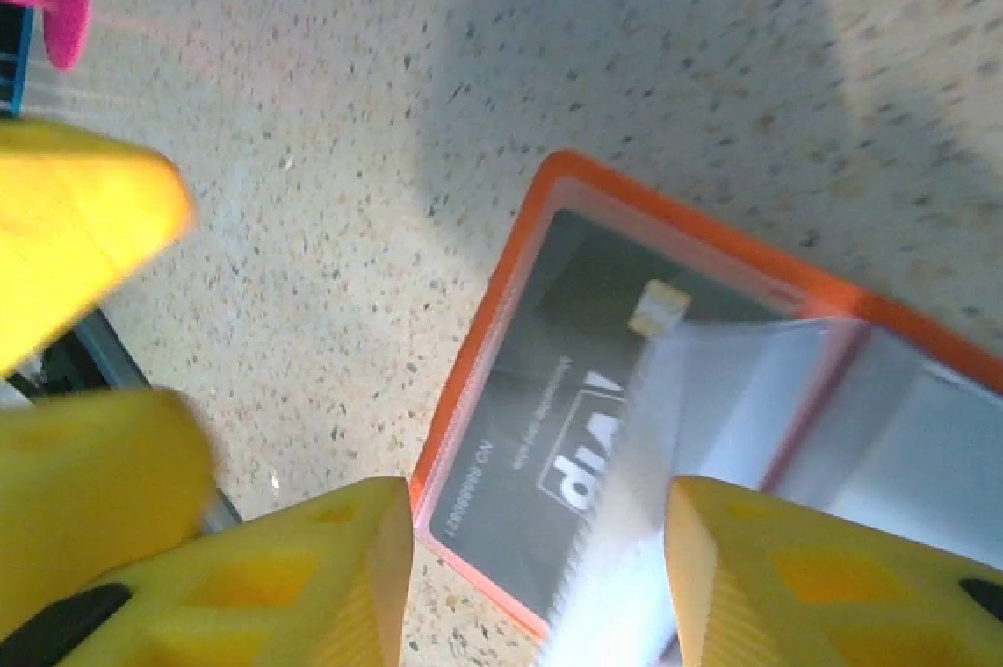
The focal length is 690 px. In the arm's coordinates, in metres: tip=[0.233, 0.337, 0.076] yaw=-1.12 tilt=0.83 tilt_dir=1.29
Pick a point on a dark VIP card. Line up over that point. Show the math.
Dark VIP card: at (534, 450)
Going straight down, the gripper lands at: (674, 458)
Offset right in the image ~ -0.034 m
Offset up in the image ~ -0.004 m
Image right, in the arm's axes = (cos(yaw), sin(yaw)) = (cos(-1.12), sin(-1.12)) = (0.436, -0.900)
Image up, in the arm's axes = (-sin(yaw), cos(yaw)) = (0.900, 0.436)
Move = offset right * image right + offset up * image up = -0.034 * (0.436, -0.900) + (-0.004) * (0.900, 0.436) = (-0.018, 0.029) m
Target = tip + move = (0.233, 0.337) + (-0.018, 0.029) = (0.215, 0.366) m
Distance to move = sqrt((-0.018)**2 + 0.029**2) = 0.034 m
Lined up already (within 0.02 m)? 0.034 >= 0.02, so no
